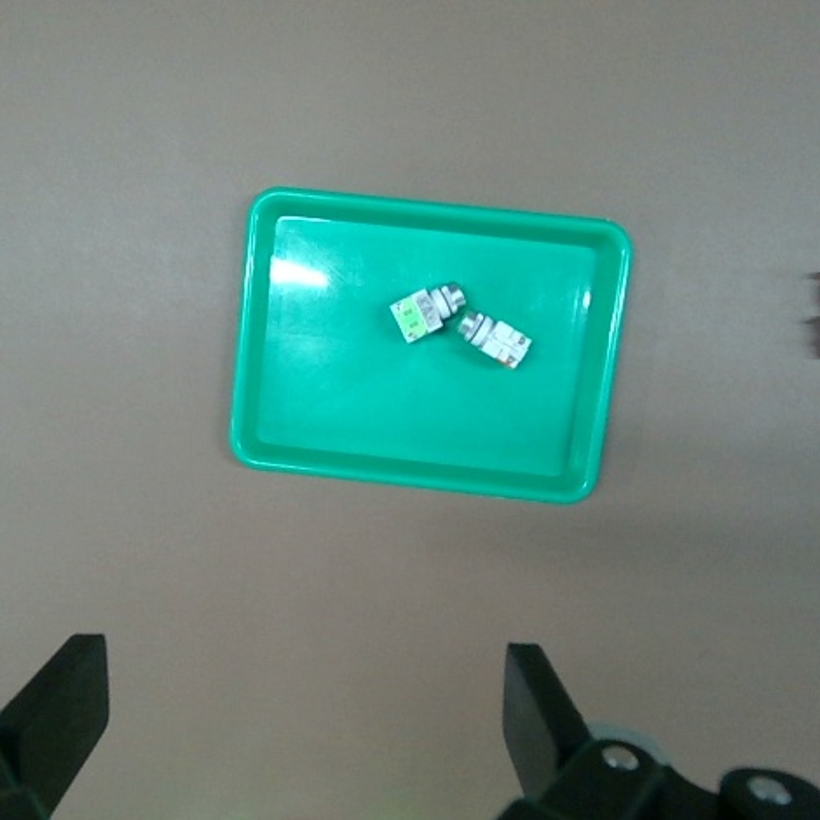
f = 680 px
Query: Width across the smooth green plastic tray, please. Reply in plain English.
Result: Probably around 33.9 centimeters.
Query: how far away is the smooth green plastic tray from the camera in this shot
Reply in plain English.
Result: Somewhere near 63.9 centimeters.
